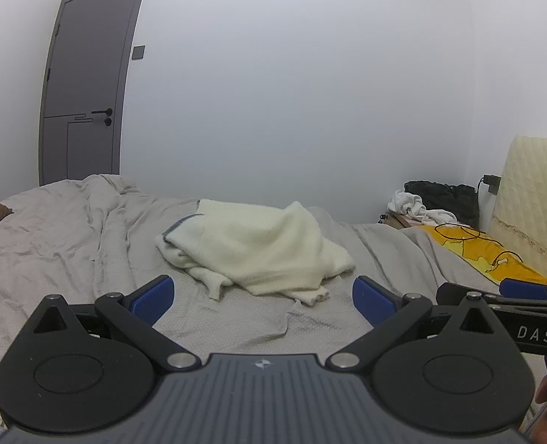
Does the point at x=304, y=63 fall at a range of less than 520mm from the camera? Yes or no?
no
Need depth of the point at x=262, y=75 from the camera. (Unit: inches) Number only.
52.0
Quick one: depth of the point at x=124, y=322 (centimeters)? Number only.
7.3
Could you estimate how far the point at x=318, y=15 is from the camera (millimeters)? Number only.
1166
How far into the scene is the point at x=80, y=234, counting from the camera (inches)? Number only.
25.8
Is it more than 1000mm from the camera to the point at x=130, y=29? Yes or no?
yes
